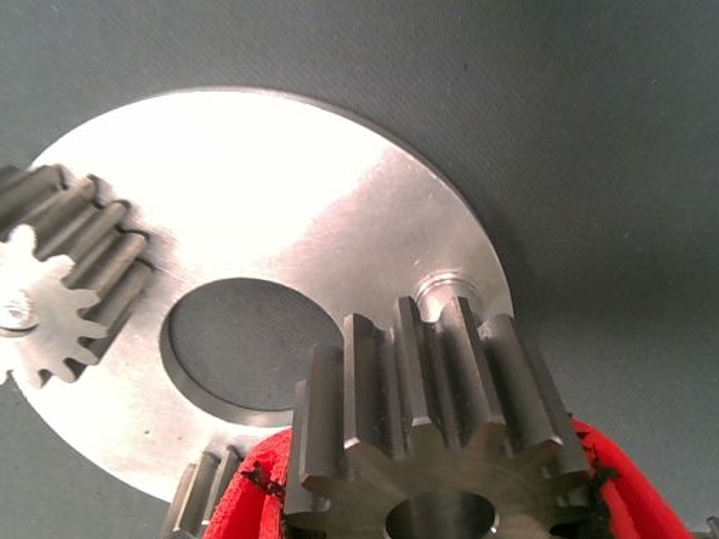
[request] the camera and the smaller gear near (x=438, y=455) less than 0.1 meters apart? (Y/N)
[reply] Y
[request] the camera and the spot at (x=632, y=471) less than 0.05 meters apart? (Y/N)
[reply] N
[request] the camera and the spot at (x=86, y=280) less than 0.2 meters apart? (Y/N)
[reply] Y
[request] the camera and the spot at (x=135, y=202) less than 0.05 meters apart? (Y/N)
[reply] N
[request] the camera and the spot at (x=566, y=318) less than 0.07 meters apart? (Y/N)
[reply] N
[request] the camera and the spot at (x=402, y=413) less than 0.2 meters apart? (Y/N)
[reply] Y
